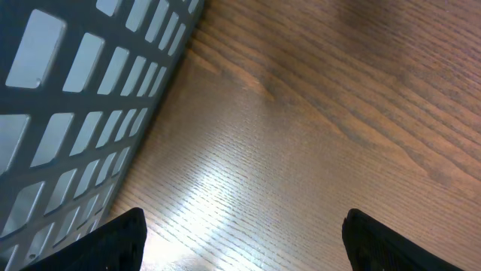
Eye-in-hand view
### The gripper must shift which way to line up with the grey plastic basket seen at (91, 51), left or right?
Left, no doubt.

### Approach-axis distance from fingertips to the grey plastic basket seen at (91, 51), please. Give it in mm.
About 37mm along the axis.

